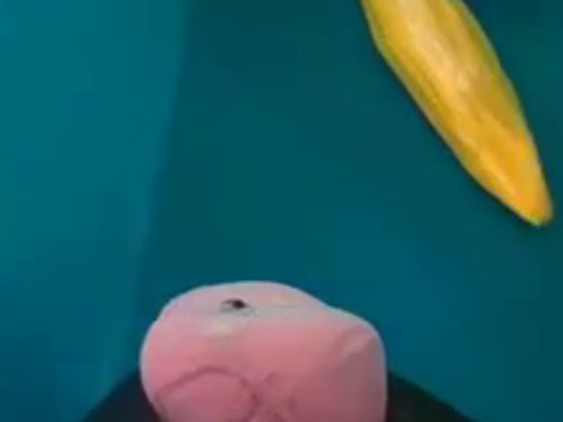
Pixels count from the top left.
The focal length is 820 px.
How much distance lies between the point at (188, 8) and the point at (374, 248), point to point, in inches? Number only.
2.7
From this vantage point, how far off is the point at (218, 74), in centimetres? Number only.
19.1
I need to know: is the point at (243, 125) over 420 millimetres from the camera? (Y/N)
N
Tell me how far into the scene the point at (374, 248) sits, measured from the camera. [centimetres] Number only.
18.2
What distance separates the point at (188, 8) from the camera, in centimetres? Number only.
18.6
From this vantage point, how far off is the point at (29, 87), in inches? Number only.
5.7
